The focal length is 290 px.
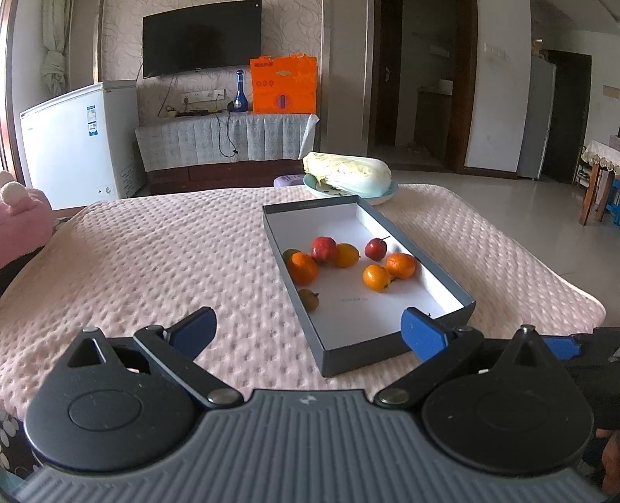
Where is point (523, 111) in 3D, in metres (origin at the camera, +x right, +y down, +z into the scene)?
(2.239, -1.375, 2.172)

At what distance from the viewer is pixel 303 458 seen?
0.042 m

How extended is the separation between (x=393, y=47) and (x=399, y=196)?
126.43 inches

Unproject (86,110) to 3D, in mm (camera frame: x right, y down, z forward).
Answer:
(-1374, -820, 1241)

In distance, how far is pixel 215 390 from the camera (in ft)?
0.200

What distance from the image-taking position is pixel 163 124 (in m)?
1.622

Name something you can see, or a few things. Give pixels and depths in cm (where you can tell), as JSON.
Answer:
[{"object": "red fruit", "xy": [324, 250], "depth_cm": 36.3}, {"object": "cabbage", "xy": [349, 176], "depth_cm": 57.8}, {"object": "pink plush toy", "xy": [23, 217]}, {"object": "dark grey box", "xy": [306, 207], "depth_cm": 49.6}]

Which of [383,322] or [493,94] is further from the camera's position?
[493,94]

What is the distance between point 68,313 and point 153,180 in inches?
70.48

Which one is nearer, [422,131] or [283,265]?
[283,265]

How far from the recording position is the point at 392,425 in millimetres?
49

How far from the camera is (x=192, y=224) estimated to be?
1.660 feet

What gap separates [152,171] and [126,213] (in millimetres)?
1465

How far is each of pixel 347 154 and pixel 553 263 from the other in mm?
1766

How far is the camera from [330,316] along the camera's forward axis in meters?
0.317

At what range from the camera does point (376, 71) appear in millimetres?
1965

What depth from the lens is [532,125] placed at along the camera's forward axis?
2.276 metres

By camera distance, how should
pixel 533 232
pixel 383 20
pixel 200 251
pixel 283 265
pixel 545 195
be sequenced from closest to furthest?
pixel 283 265, pixel 200 251, pixel 533 232, pixel 545 195, pixel 383 20
